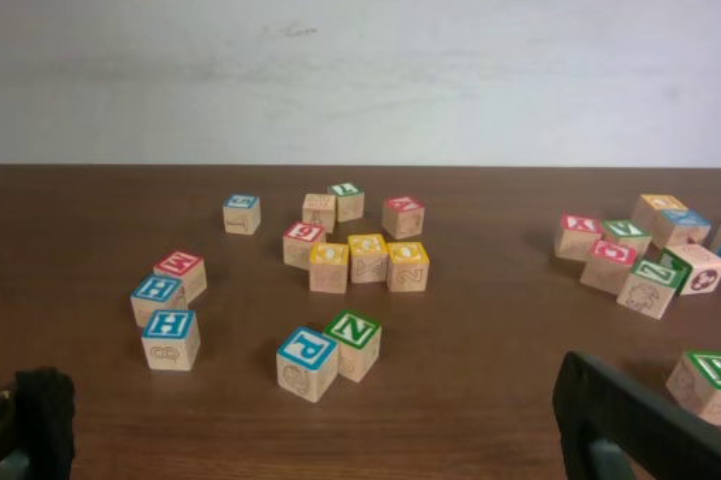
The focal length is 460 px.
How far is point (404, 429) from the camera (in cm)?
27.6
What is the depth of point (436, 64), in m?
0.550
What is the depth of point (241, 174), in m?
0.605
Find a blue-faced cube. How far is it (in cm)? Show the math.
Location: (172, 340)
Edge pixels: (171, 310), (171, 370)
Apparent size = 370 − 310 = 60 px
True size ≈ 4.0 cm
Distance = focal length × true size / apparent size = 460 × 4.0 / 60 = 30.7 cm
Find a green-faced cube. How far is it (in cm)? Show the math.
Location: (353, 329)
Edge pixels: (326, 331), (377, 357)
Apparent size = √((377 − 326)² + (357 − 331)²) = 57 px
True size ≈ 4.0 cm
Distance = focal length × true size / apparent size = 460 × 4.0 / 57 = 32.3 cm
